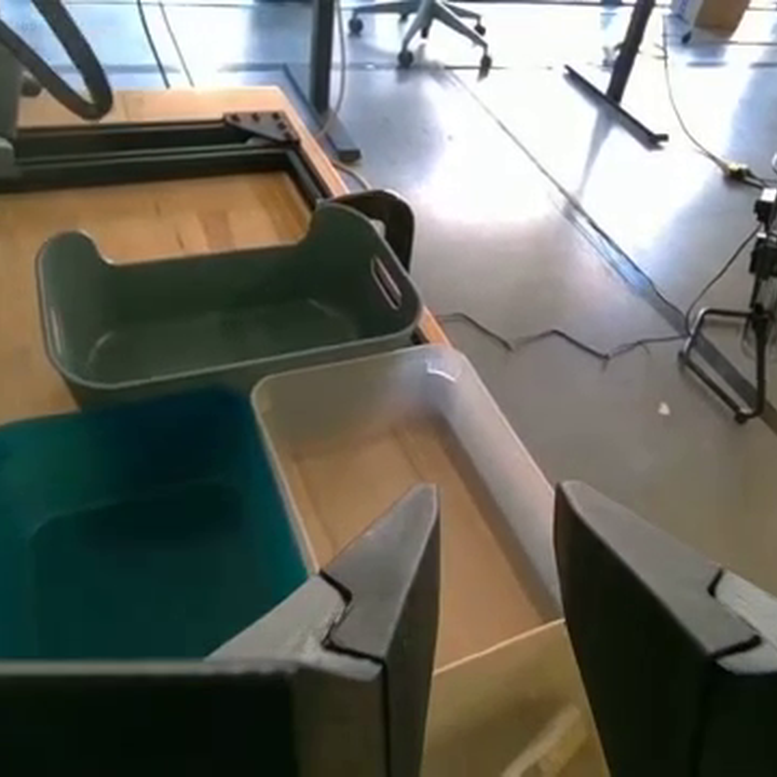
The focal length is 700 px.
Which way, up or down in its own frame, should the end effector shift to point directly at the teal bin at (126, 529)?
down

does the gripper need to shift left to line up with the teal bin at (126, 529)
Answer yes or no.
yes

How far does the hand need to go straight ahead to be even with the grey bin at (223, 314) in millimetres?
383 mm

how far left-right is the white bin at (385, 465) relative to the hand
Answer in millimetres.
left by 45 mm

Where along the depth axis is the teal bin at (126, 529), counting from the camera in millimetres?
371 mm

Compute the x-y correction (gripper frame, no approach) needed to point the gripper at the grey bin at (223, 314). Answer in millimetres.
left by 164 mm / down by 69 mm

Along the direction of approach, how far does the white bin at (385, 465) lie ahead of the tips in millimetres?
287 mm

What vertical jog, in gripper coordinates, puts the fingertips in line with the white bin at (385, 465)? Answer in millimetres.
down by 139 mm

